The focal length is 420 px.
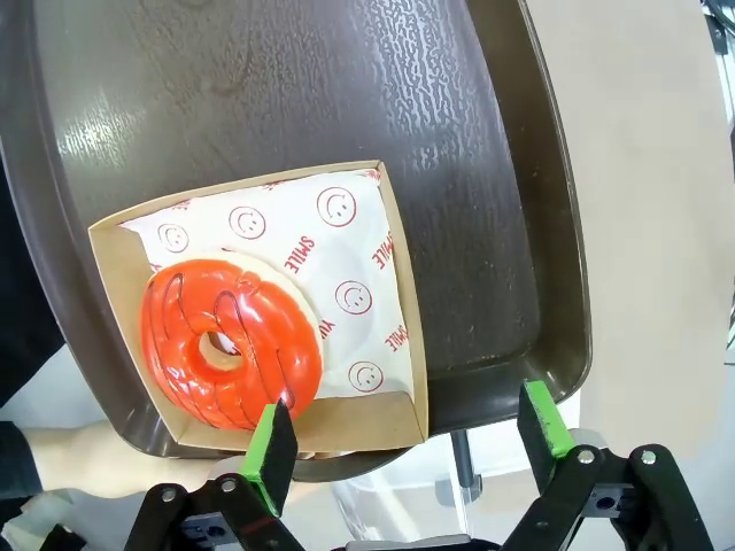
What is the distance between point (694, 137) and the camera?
33.1cm

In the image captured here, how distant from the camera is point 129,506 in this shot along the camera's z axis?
2113mm

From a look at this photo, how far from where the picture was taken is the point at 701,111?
0.32 metres

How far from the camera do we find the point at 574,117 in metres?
0.35

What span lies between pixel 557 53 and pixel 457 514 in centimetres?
59.4

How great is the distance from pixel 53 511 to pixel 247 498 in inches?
160.37

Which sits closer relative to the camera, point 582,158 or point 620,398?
point 582,158

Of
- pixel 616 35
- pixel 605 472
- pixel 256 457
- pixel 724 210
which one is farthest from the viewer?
pixel 724 210

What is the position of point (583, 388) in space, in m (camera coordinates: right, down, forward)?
(0.264, 0.130, 0.447)

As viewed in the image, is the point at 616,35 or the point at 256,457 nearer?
the point at 256,457

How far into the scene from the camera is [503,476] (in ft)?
1.65

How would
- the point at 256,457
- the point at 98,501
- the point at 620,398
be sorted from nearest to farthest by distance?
the point at 256,457 < the point at 620,398 < the point at 98,501

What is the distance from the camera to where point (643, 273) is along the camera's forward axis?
391mm

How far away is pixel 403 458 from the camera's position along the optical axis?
493mm

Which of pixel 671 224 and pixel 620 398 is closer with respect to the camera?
pixel 671 224

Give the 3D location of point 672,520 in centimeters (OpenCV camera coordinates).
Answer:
(6.6, 5.2, 6.1)

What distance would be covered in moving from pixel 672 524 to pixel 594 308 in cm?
39.7

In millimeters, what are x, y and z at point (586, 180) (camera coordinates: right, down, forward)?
(219, -100, 367)

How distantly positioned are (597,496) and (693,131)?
44.2 cm

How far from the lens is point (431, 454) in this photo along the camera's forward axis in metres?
0.48

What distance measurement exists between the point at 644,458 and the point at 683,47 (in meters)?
0.46

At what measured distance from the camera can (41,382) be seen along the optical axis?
183.5cm

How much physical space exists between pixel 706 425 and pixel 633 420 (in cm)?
16.3
